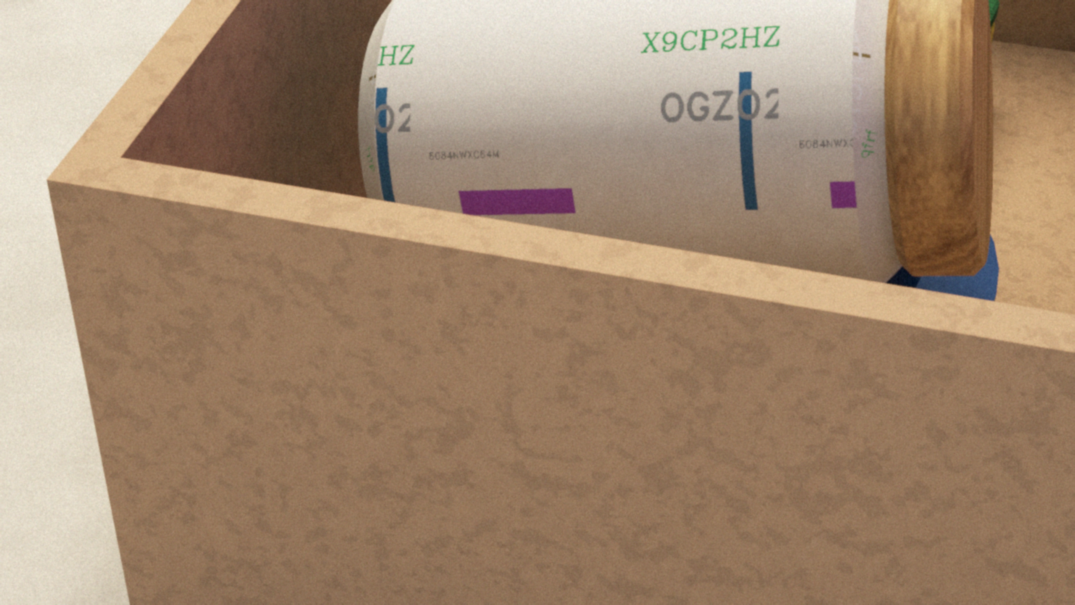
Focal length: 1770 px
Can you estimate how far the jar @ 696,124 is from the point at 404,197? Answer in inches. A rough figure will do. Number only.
2
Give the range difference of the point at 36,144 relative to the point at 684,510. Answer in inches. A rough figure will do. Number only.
8
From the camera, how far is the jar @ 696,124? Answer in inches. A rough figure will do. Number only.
12
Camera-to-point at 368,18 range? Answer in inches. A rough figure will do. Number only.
16
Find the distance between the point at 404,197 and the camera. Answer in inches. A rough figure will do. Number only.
13
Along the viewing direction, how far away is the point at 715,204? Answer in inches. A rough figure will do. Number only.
13
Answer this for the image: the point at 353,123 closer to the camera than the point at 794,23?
No
